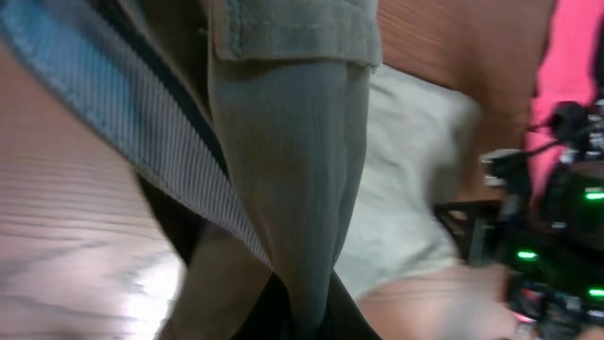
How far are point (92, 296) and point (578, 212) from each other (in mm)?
414

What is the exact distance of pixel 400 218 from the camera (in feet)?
1.345

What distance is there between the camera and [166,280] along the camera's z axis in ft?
0.944

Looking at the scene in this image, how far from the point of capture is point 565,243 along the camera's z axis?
0.903ft

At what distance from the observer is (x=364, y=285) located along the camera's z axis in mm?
401

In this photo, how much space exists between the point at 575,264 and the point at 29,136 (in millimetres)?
456

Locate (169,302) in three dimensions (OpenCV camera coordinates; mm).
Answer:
(-129, 127, 292)

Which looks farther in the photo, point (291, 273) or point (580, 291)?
point (580, 291)

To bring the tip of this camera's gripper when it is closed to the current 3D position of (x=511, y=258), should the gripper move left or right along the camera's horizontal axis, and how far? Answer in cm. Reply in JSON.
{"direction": "right", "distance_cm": 21.4}

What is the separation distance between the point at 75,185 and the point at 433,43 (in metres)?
0.416

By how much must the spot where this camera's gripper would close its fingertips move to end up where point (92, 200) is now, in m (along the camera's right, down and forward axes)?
(-0.174, -0.009, 0.156)

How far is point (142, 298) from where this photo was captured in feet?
0.921

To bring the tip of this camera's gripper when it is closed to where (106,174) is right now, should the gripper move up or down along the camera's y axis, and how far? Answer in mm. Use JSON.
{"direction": "up", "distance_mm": 31}

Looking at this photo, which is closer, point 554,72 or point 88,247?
point 88,247

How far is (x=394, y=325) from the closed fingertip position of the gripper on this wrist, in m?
0.412

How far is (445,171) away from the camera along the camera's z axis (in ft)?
1.428

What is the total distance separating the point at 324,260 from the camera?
0.257ft

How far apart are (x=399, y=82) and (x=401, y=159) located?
9.5cm

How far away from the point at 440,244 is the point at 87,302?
0.434 metres

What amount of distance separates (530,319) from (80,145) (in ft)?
2.469

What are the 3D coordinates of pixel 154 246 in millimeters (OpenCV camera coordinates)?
(-137, 70, 278)

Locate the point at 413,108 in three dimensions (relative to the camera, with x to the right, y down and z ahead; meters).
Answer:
(0.140, -0.080, 0.390)

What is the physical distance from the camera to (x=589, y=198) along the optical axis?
0.238 metres

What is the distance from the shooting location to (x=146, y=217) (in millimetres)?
272

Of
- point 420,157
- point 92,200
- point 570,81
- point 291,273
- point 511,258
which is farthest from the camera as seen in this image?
point 570,81

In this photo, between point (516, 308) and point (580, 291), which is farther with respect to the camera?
point (516, 308)

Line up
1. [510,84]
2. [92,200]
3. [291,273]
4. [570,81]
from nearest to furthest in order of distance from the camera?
[291,273]
[92,200]
[510,84]
[570,81]
